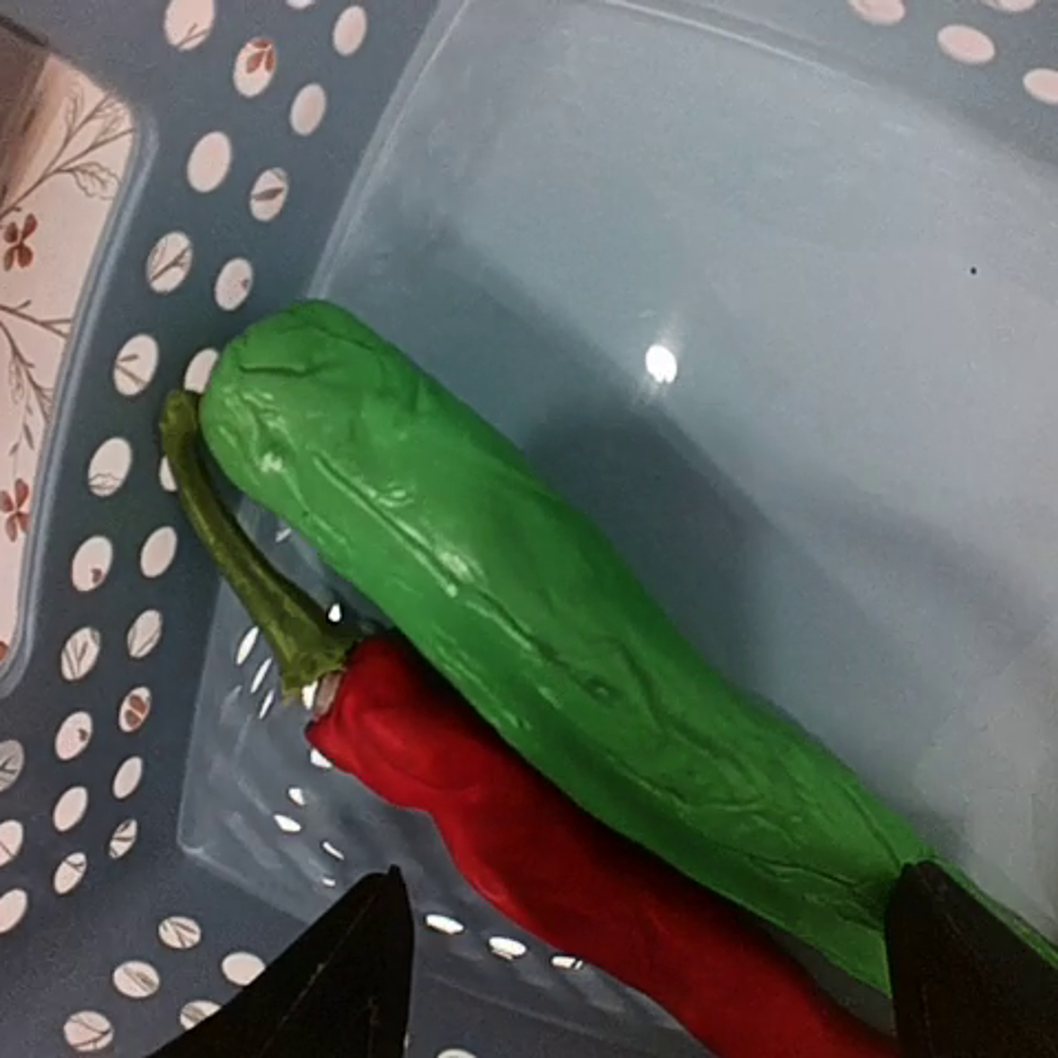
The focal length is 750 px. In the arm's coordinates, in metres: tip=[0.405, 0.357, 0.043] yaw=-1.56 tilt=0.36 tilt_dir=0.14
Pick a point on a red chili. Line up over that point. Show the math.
Red chili: at (554, 869)
Spot straight below the gripper: (651, 852)
Offset right in the image ≈ -0.015 m
Offset up in the image ≈ -0.001 m
Image right, in the arm's axes = (cos(yaw), sin(yaw)) = (cos(-1.56), sin(-1.56)) = (0.011, -1.000)
Image up, in the arm's axes = (-sin(yaw), cos(yaw)) = (1.000, 0.011)
Move = offset right × image right + offset up × image up = -0.015 × (0.011, -1.000) + (-0.001) × (1.000, 0.011) = (-0.001, 0.015) m
Goal = tip + move = (0.405, 0.357) + (-0.001, 0.015) = (0.404, 0.372) m
Distance to move = √((-0.001)² + 0.015²) = 0.015 m
Lined up before the move (within 0.02 m)? 0.015 < 0.02, so yes
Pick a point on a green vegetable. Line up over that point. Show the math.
Green vegetable: at (417, 501)
Spot straight below the gripper: (651, 852)
Offset right in the image ≈ -0.026 m
Offset up in the image ≈ 0.056 m
Image right, in the arm's axes = (cos(yaw), sin(yaw)) = (cos(-1.56), sin(-1.56)) = (0.011, -1.000)
Image up, in the arm's axes = (-sin(yaw), cos(yaw)) = (1.000, 0.011)
Move = offset right × image right + offset up × image up = -0.026 × (0.011, -1.000) + 0.056 × (1.000, 0.011) = (0.056, 0.027) m
Goal = tip + move = (0.405, 0.357) + (0.056, 0.027) = (0.461, 0.384) m
Distance to move = √(0.056² + 0.027²) = 0.062 m
Lined up before the move (within 0.02 m)? 0.062 ≥ 0.02, so no
